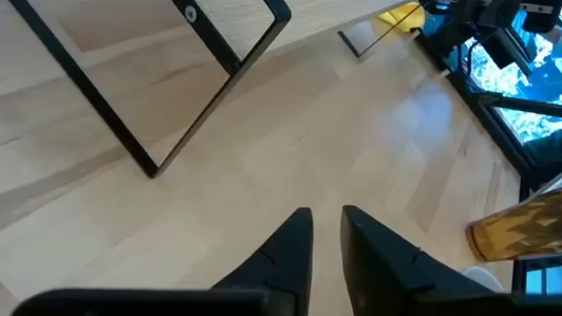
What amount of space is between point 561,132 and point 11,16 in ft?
3.10

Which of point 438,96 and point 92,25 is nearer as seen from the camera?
point 92,25

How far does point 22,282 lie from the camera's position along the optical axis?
7.97 inches

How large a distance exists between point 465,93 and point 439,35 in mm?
143

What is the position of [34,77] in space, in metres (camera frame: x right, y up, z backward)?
(-0.182, 0.059, -0.253)

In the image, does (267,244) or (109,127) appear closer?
(267,244)

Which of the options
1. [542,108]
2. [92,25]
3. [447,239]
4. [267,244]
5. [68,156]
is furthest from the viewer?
[542,108]

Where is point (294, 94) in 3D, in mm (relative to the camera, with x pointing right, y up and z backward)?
(16, 79, -427)

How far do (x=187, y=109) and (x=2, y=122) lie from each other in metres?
0.14

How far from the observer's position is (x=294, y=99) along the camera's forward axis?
1.387ft

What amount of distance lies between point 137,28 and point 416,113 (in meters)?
0.48

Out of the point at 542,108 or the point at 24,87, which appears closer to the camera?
the point at 24,87

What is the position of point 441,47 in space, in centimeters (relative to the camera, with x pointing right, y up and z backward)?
(34.8, 24.1, -73.8)

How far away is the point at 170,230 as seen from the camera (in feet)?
0.88

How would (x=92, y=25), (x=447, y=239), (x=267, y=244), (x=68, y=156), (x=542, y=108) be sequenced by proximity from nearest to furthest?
1. (x=267, y=244)
2. (x=68, y=156)
3. (x=92, y=25)
4. (x=447, y=239)
5. (x=542, y=108)

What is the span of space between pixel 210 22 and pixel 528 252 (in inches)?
21.08

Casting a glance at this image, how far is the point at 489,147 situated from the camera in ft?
2.48

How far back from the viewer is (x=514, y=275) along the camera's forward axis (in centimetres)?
56.5

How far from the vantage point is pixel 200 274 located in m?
0.27

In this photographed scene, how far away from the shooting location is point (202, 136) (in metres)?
0.32

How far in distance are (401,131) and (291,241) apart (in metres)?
0.51

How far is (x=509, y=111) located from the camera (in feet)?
2.51

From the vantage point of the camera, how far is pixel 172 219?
272 millimetres
